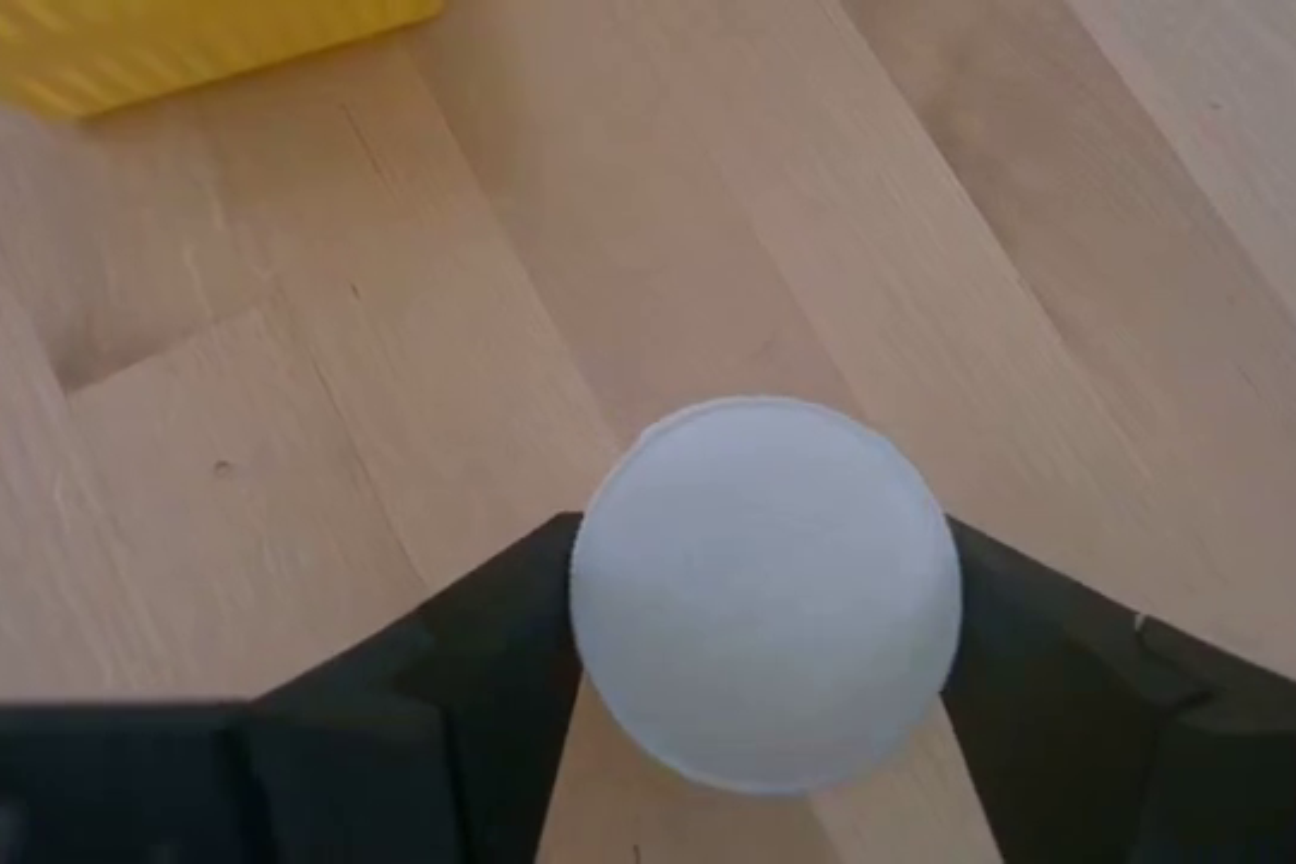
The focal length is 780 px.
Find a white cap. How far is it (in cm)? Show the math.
Position in the image: (766, 584)
Edges: (765, 399), (765, 793)
Size in pixels = 793 - 399 = 394 px
True size ~ 4.7 cm
Distance from the camera = focal length * true size / size in pixels = 780 * 4.7 / 394 = 9.3 cm
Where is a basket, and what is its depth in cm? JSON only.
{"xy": [73, 58], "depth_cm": 14.6}
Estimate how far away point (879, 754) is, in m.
0.090
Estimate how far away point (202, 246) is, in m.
0.165
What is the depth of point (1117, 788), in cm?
6.4
